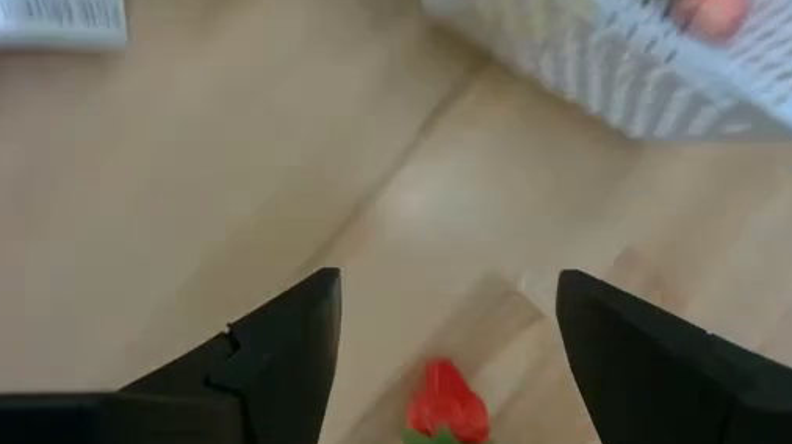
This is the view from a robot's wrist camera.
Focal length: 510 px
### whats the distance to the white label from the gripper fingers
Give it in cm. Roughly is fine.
About 18 cm

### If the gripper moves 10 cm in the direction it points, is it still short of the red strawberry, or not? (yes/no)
No

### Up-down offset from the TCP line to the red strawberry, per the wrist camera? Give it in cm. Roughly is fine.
Down by 10 cm

